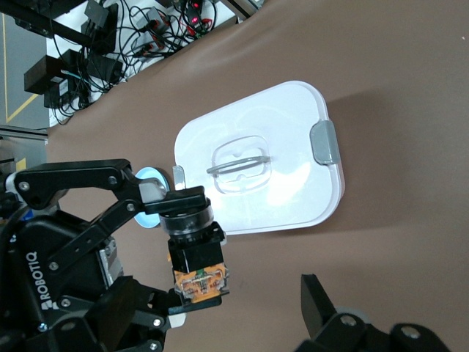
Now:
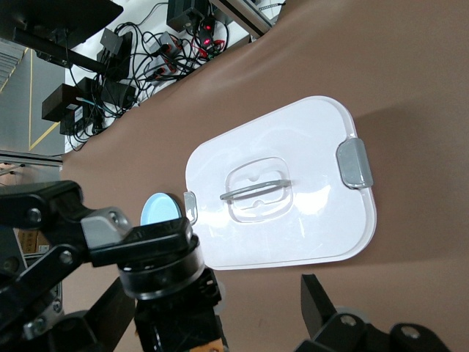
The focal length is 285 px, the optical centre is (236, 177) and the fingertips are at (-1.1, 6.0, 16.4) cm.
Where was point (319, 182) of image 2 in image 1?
[295, 159]
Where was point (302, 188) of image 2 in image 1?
[279, 163]
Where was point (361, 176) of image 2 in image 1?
[330, 154]
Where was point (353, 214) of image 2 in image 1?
[322, 186]
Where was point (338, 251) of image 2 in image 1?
[308, 218]
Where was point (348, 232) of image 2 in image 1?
[317, 201]
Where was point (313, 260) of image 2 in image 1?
[287, 226]
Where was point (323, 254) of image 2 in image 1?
[295, 220]
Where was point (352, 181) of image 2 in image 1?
[322, 158]
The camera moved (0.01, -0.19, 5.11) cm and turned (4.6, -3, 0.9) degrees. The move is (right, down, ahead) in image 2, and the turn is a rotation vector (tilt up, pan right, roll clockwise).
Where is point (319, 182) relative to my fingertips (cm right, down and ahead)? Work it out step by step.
Same point in image 1: (295, 159)
Lens distortion: small
Without the rotation = (295, 159) rotated by (-4.6, 3, -0.9) degrees = (311, 181)
Disparity in x = 311 - 319 = -8 px, too small to triangulate
Depth ≈ 39.2 cm
Right of the camera = (x - centre x) × depth / focal length = (319 - 236) × 39.2 / 285 = 11.4 cm
Down from the camera = (y - centre y) × depth / focal length = (182 - 177) × 39.2 / 285 = 0.7 cm
Offset = (right, down, depth) - fingertips = (11.4, 0.7, 39.2) - (-1.1, 6.0, 16.4) = (12.5, -5.3, 22.8) cm
Between the fingers? no
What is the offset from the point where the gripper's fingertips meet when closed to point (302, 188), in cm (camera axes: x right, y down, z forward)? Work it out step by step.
Same point in image 1: (279, 163)
Lens distortion: small
Without the rotation = (279, 163) rotated by (-4.6, 3, -0.9) degrees = (294, 185)
Disparity in x = 294 - 302 = -8 px, too small to triangulate
Depth ≈ 40.8 cm
Right of the camera = (x - centre x) × depth / focal length = (302 - 236) × 40.8 / 285 = 9.4 cm
Down from the camera = (y - centre y) × depth / focal length = (188 - 177) × 40.8 / 285 = 1.6 cm
Offset = (right, down, depth) - fingertips = (9.4, 1.6, 40.8) - (-1.1, 6.0, 16.4) = (10.5, -4.4, 24.4) cm
Between the fingers? no
